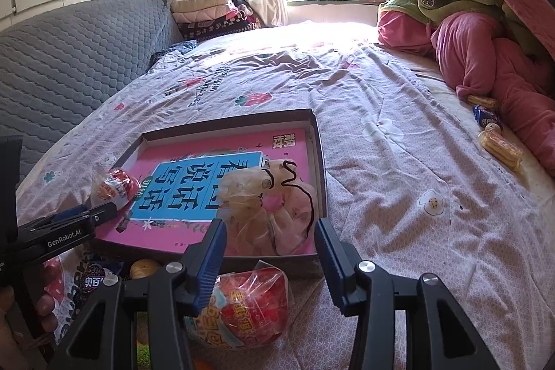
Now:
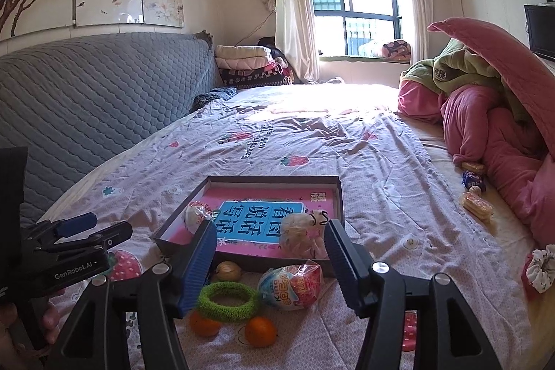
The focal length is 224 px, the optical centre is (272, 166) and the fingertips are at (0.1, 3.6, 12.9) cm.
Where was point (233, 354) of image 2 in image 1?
out of view
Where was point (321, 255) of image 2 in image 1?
[286, 245]
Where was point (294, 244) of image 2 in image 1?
[241, 225]
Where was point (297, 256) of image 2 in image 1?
[246, 249]
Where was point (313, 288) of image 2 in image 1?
[270, 321]
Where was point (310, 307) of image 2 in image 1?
[274, 344]
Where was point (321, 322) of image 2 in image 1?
[295, 363]
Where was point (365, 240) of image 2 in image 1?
[364, 204]
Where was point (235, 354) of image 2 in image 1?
out of view
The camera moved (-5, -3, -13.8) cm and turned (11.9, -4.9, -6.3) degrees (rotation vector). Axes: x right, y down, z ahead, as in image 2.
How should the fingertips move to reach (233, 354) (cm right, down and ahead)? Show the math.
In image 1: out of view, so can't triangulate
Estimated depth ≈ 18.1 cm
Right of the camera ≈ -4.4 cm
Down from the camera ≈ 20.9 cm
Offset = (right, down, depth) - fingertips = (-4.4, 20.9, 18.1) - (0.1, 3.6, 12.9) = (-4.5, 17.3, 5.2) cm
Is that point where the fingertips would close? no
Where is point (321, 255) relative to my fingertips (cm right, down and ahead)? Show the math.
In image 1: (286, 245)
Lens distortion: too large to triangulate
Estimated depth ≈ 27.5 cm
Right of the camera ≈ 6.5 cm
Down from the camera ≈ 11.8 cm
Offset = (right, down, depth) - fingertips = (6.5, 11.8, 27.5) - (0.1, 3.6, 12.9) = (6.4, 8.2, 14.6) cm
Is that point where the fingertips would close? no
